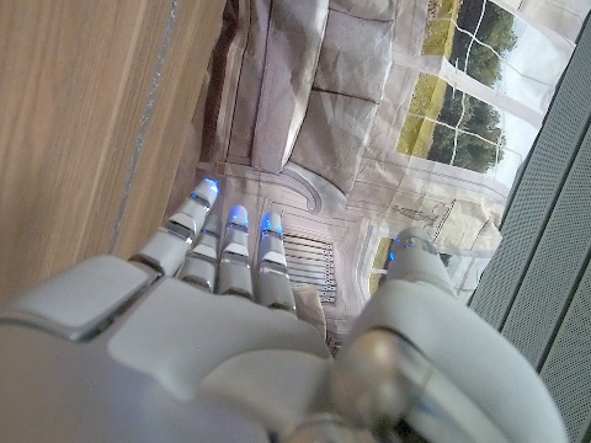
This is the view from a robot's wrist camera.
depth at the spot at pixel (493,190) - 68 centimetres.
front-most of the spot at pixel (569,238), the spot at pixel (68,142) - The spot at pixel (68,142).
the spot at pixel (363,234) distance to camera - 70 centimetres.
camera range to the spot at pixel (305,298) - 62 centimetres.
